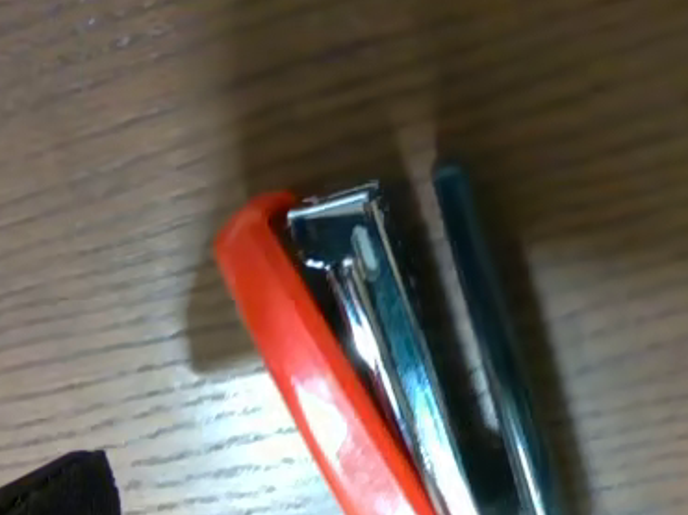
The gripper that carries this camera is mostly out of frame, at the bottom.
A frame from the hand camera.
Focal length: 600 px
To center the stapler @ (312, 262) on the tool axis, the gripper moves 1 centimetre to the left and 4 centimetres up.
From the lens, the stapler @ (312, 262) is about 9 centimetres away.
